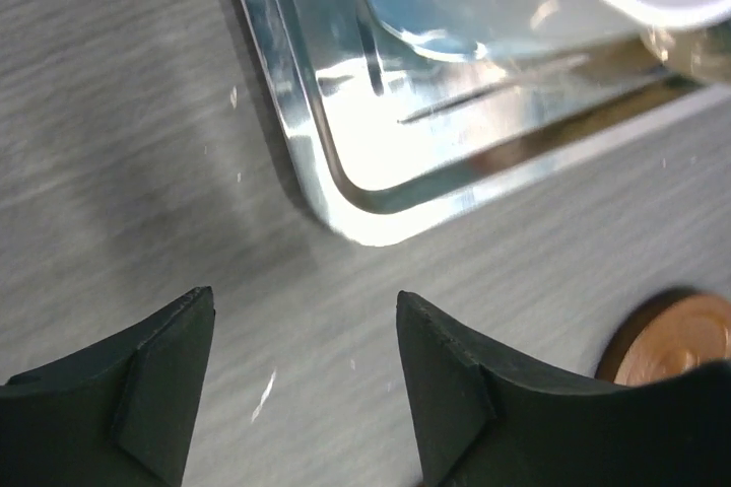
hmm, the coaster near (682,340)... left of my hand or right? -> Right for the coaster near (682,340).
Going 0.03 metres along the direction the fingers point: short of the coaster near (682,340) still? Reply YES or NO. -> YES
